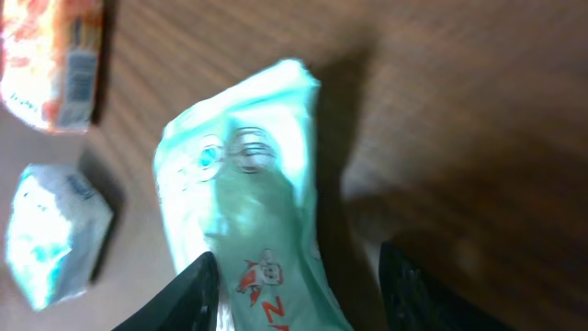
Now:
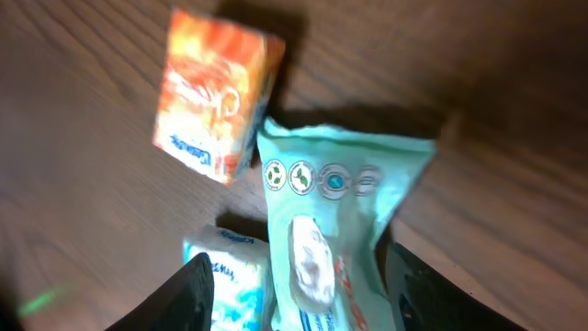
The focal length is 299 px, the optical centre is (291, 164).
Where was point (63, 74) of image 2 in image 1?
out of view
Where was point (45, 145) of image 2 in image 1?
out of view
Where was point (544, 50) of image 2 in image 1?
out of view
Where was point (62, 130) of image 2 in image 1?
out of view
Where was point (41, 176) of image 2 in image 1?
out of view
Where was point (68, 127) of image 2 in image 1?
out of view
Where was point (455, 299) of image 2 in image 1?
on the gripper
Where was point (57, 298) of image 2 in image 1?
out of view
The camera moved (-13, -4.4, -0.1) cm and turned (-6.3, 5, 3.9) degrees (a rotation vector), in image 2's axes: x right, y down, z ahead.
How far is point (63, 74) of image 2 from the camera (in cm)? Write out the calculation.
Same point in image 1: out of view, so can't triangulate
Estimated depth ≈ 22.3 cm
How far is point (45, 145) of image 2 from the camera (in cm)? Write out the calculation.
Same point in image 1: out of view, so can't triangulate
Estimated depth ≈ 25.6 cm
